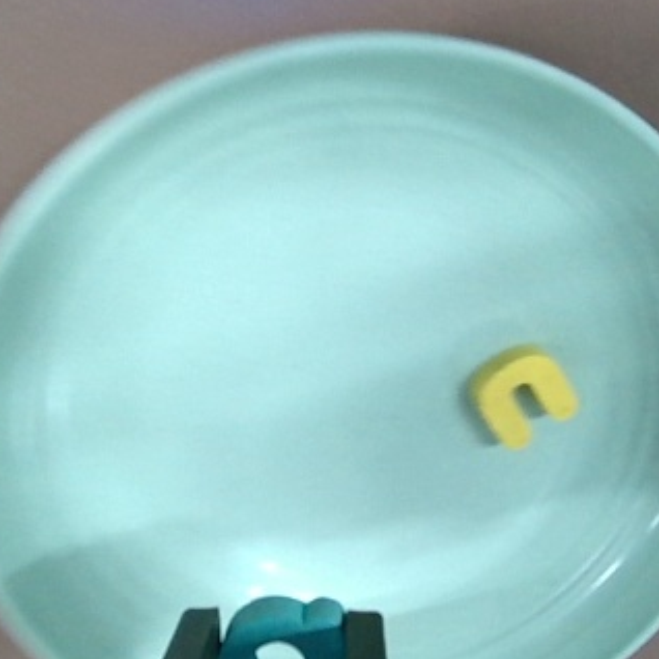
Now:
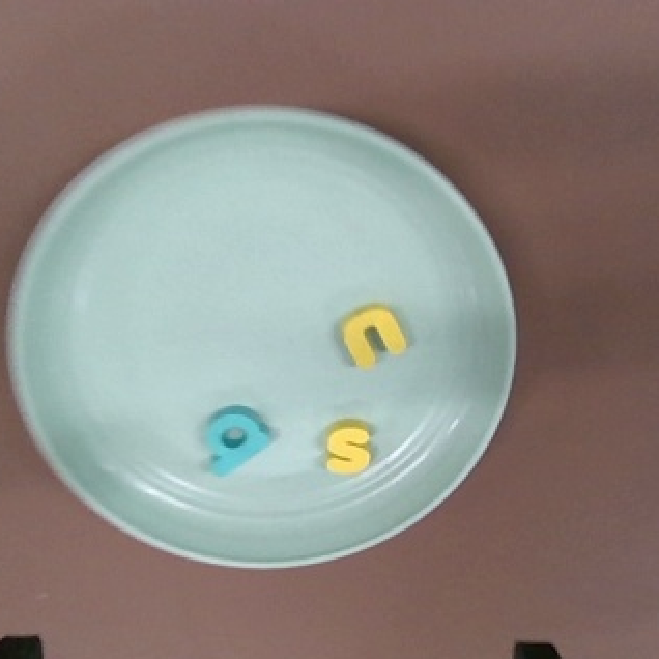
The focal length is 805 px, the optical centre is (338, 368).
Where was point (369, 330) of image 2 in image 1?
[520, 389]
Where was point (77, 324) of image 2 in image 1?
[59, 435]
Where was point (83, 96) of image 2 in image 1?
[23, 63]
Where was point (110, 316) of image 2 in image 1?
[110, 415]
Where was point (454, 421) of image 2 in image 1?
[657, 515]
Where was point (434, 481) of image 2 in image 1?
[633, 605]
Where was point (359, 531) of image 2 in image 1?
out of view
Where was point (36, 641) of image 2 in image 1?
on the gripper
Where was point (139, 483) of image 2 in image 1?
hidden
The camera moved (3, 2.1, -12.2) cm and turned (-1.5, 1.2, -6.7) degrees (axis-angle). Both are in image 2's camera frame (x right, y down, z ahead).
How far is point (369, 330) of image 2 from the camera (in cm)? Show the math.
In image 1: (520, 389)
Lens distortion: small
With the camera's turn undone = (520, 389) rotated by (1.5, -1.2, 6.7) degrees = (500, 388)
Shift in x = 500 - 369 = 131 px
Pixels from centre = 500 - 338 = 162 px
Depth = (focal length * move right - pixels from centre * move ahead) / shift = (805 * 3 - 162 * (-12.2)) / 131 = (2415 - (-1976.4)) / 131 = 4391.4 / 131 = 33.5 cm
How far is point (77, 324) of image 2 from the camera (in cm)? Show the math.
In image 1: (59, 435)
Lens distortion: small
With the camera's turn undone = (59, 435) rotated by (1.5, -1.2, 6.7) degrees = (36, 380)
Shift in y = 380 - 324 = 56 px
Pixels from centre = 380 - 368 = 12 px
Depth = (focal length * move down - pixels from centre * move ahead) / shift = (805 * 2.1 - 12 * (-12.2)) / 56 = (1690.5 - (-146.4)) / 56 = 1836.9 / 56 = 32.8 cm
